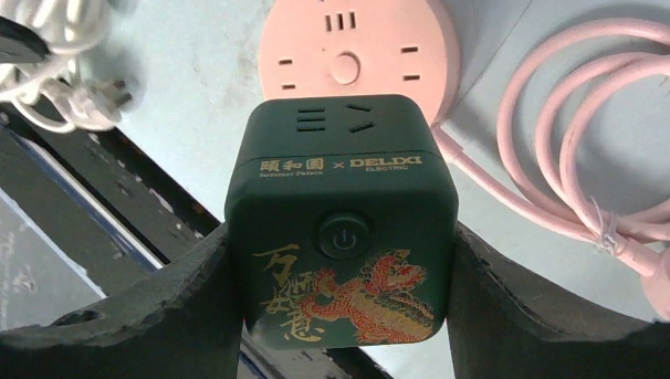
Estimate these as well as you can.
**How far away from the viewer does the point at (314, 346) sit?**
13.2 cm, roughly.

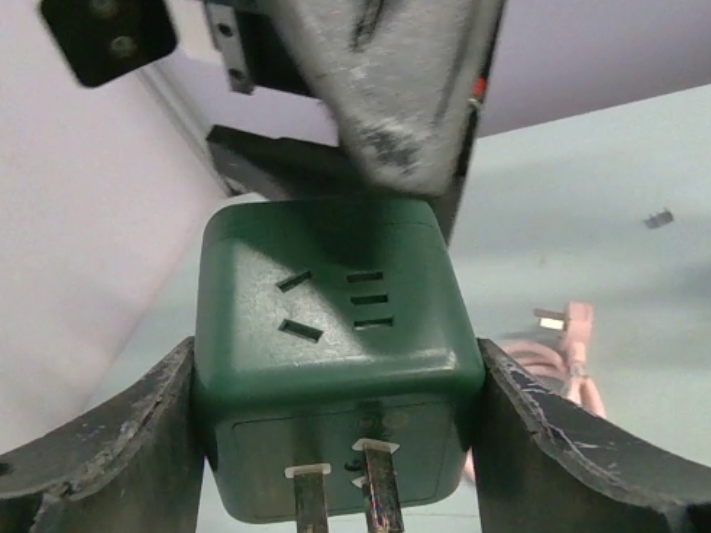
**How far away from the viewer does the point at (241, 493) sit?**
12.5 cm, roughly.

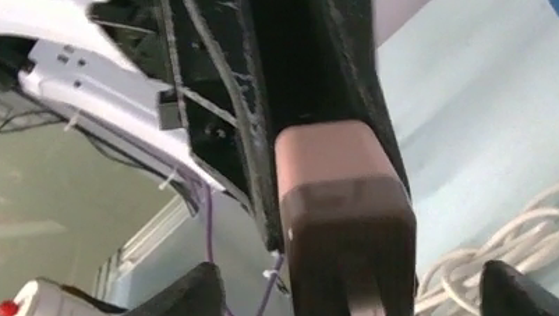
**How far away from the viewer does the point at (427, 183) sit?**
58.4 cm, roughly.

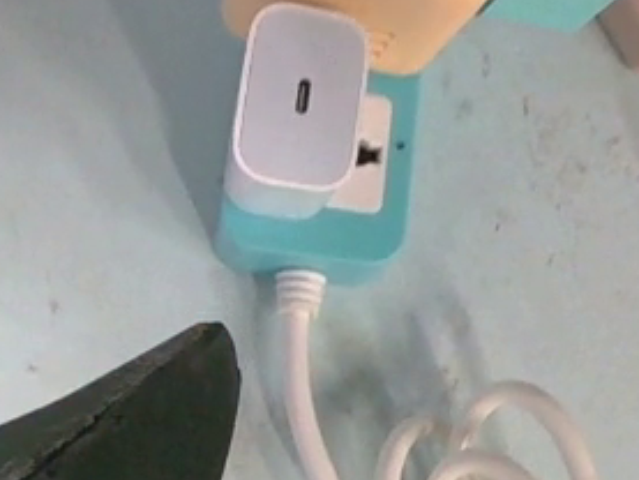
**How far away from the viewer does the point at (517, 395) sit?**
26.5 cm, roughly.

